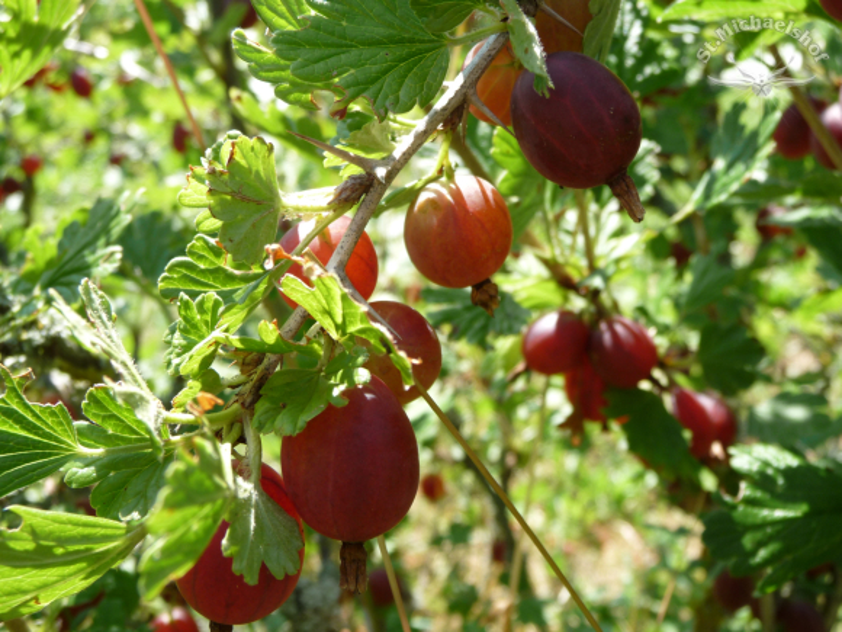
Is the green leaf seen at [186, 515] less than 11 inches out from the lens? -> yes
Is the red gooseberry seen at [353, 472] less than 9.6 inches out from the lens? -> yes
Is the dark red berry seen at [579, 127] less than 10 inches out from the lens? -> yes
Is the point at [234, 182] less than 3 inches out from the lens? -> no
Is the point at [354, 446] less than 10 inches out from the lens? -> yes
